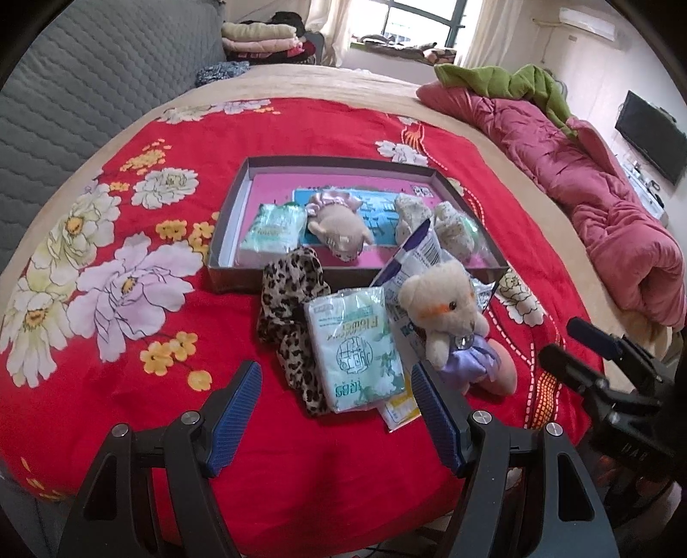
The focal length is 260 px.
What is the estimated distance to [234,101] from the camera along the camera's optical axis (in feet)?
1.70

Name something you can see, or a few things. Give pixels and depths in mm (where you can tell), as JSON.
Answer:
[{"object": "shallow dark box", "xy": [234, 215], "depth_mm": 281}, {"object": "rolled pink quilt", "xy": [601, 193]}, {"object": "plush toy", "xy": [339, 227], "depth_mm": 237}, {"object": "red flowered blanket", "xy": [129, 386], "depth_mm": 151}, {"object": "lilac bow", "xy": [469, 361], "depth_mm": 168}, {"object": "tissue pack", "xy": [271, 229], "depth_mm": 236}]

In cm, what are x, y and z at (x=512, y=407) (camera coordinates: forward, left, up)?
(19.3, -16.2, -10.6)

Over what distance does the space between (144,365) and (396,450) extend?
20.5cm

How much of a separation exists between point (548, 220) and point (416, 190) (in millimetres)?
387

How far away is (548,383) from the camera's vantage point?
208 mm

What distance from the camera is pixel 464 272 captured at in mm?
175

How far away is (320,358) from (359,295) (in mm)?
48

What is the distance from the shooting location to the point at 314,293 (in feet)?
0.62

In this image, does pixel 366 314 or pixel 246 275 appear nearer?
pixel 366 314

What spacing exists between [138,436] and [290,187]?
340 mm

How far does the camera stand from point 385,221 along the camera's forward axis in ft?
1.04

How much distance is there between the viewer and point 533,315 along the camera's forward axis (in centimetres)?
24.4

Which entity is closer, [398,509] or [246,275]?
[398,509]

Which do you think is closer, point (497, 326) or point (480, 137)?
point (497, 326)

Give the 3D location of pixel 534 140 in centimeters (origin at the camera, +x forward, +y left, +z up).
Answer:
(61.3, -67.8, 53.5)

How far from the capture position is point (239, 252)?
0.22 meters

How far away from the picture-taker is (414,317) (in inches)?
6.61
